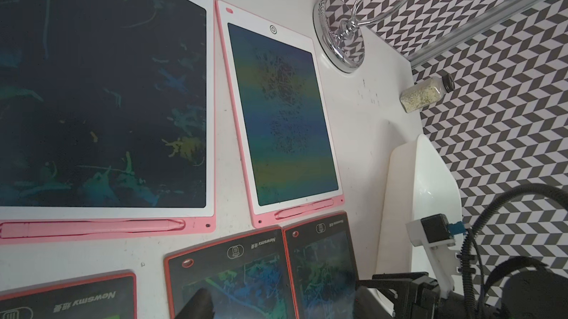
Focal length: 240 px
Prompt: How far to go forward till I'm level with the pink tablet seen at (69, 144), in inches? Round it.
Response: 5 in

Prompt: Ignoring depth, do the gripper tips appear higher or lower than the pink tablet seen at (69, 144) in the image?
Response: lower

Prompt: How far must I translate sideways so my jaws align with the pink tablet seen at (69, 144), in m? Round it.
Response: left 0.17 m

